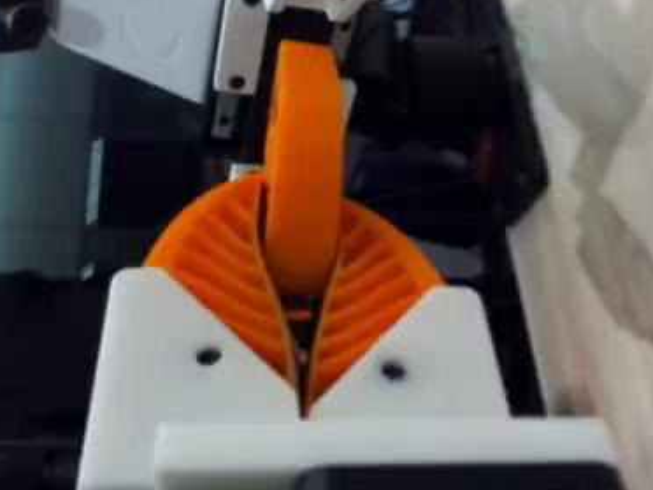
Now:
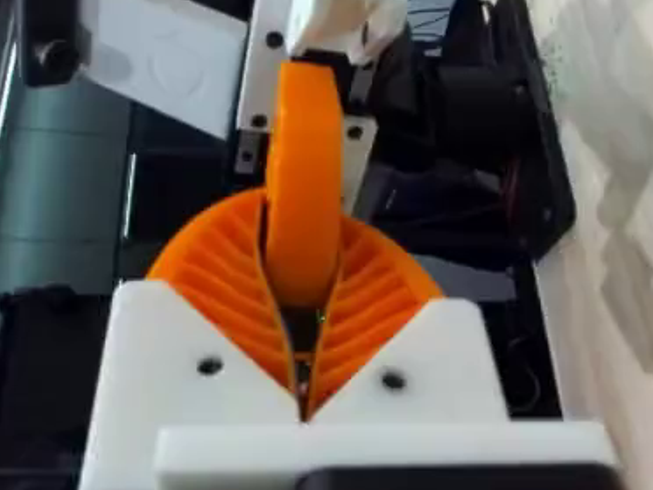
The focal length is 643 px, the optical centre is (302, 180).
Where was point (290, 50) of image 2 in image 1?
[269, 6]
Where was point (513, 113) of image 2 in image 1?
[486, 79]
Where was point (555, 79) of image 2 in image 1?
[526, 46]
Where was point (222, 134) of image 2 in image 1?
[198, 98]
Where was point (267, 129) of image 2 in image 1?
[246, 91]
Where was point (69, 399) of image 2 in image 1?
[40, 385]
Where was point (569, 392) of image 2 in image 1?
[545, 353]
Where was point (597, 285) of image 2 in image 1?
[571, 247]
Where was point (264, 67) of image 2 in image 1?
[242, 26]
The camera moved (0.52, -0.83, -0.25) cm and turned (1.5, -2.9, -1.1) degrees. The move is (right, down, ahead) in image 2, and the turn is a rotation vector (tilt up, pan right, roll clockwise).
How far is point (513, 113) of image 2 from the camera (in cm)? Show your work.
Match in image 1: (486, 79)
Lens distortion: small
Without the rotation = (486, 79) rotated by (-1.5, 2.9, 1.1) degrees = (523, 99)
Parallax in y = 99 - 113 = -14 px
Pixels from centre = 99 - 180 = -81 px
Depth = (focal length * move down - pixels from centre * move ahead) / parallax = (643 * (-0.83) - (-81) * (-0.25)) / (-14) = (-533.69 - 20.25) / (-14) = -553.94 / (-14) = 39.6 cm
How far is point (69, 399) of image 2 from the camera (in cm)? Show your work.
Match in image 1: (40, 385)
Lens distortion: small
Without the rotation = (40, 385) rotated by (-1.5, 2.9, 1.1) degrees = (71, 395)
Parallax in y = 395 - 399 = -4 px, too small to triangulate
Depth: about 120.1 cm
